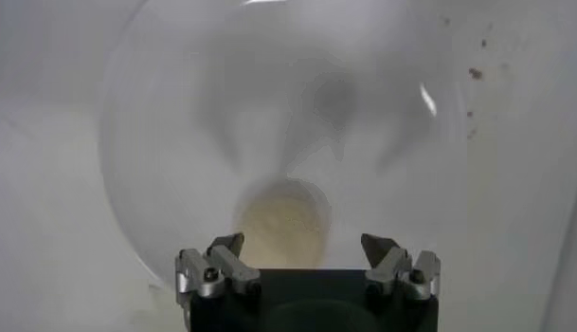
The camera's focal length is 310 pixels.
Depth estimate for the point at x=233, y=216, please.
~0.290 m

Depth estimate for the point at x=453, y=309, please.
~0.331 m

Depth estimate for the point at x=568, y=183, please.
~0.328 m

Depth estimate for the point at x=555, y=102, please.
~0.315 m

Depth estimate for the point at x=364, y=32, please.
~0.274 m

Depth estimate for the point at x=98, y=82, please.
~0.263 m

